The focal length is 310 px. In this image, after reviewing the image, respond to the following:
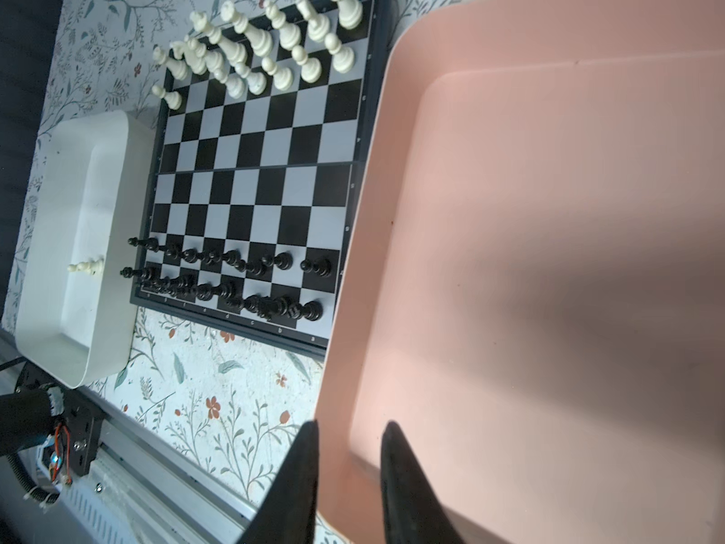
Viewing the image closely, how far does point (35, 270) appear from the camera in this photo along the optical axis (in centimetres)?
37.0

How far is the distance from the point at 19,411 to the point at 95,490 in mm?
120

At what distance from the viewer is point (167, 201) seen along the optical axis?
0.286 metres

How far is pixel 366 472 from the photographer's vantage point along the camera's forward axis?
200 mm

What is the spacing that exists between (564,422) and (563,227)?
0.093 meters

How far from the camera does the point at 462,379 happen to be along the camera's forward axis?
0.181m

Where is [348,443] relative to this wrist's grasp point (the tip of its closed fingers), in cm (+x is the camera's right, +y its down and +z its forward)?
(-0.5, 5.8, 11.0)

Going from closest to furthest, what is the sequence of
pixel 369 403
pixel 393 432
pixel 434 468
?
pixel 393 432, pixel 434 468, pixel 369 403

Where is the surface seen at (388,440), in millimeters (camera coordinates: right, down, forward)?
(7, 43, 85)

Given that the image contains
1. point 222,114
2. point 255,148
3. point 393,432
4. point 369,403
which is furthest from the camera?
point 222,114

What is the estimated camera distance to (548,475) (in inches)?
6.32

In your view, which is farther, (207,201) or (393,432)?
(207,201)

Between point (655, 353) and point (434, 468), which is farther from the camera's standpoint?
point (434, 468)

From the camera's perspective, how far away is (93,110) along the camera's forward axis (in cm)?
41.3

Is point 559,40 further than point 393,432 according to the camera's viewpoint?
Yes

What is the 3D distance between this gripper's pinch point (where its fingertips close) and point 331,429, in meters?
0.105

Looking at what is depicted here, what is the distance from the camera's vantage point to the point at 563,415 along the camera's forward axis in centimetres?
16.0

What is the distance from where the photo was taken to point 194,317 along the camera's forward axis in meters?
0.255

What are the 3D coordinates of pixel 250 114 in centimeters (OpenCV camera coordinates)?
(-9.3, -12.3, 24.7)

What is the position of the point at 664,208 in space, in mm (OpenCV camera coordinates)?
(142, -28, 150)

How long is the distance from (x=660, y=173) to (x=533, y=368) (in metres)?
0.107

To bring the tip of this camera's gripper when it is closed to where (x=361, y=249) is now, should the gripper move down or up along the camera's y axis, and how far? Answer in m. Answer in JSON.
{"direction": "up", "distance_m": 0.061}

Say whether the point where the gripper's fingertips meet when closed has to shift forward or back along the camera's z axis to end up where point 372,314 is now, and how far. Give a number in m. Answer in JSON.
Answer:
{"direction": "forward", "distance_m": 0.109}

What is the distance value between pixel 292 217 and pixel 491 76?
15.4 centimetres

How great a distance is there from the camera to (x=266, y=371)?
0.804 ft

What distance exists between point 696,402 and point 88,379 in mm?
444

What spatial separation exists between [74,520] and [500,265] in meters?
0.516
